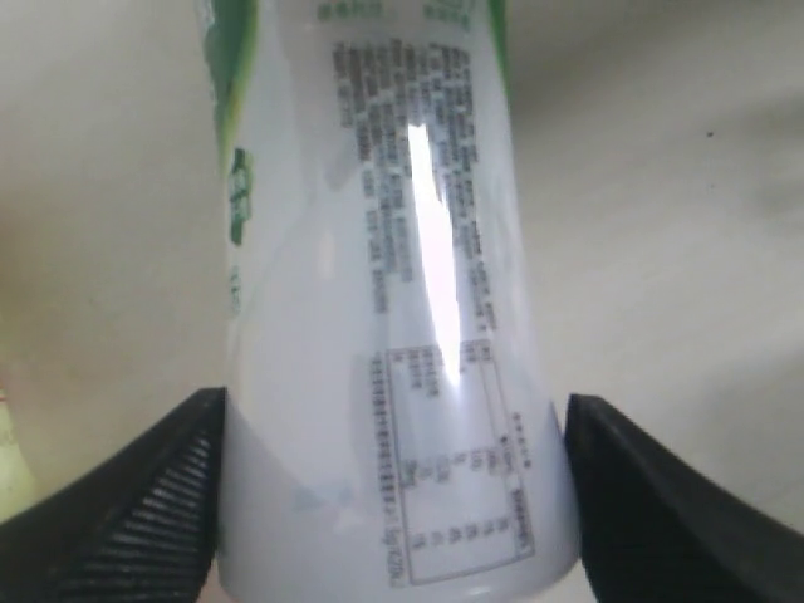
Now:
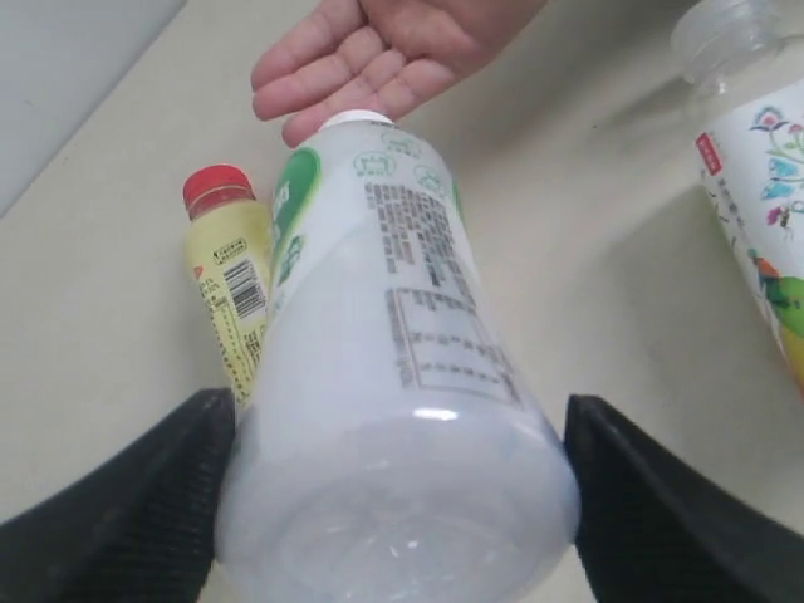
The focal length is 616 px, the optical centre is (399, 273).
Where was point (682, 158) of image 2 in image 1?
out of view
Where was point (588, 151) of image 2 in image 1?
[715, 178]
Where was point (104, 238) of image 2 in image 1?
out of view
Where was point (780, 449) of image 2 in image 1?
out of view
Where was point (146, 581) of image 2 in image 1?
on the gripper
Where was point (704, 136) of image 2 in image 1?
out of view
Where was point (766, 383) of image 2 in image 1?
out of view
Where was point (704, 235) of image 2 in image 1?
out of view
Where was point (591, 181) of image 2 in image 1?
[711, 247]
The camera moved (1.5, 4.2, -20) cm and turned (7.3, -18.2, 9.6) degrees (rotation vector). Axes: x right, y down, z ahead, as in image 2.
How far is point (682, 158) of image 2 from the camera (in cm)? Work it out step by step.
Same point in image 1: out of view, so can't triangulate
Estimated depth ≈ 29.8 cm
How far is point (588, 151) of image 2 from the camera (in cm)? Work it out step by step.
Same point in image 1: (715, 178)
Lens distortion: small
Corrected for the turn = (715, 178) rotated by (-7.3, 18.2, -9.6) degrees = (990, 162)
Parallax in x = 990 - 588 = 402 px
Pixels from centre = 990 - 399 = 591 px
Depth = (focal length * move right - pixels from centre * move ahead) / parallax = (616 * 1.5 - 591 * (-20)) / 402 = (924 - (-11820)) / 402 = 12744 / 402 = 31.7 cm
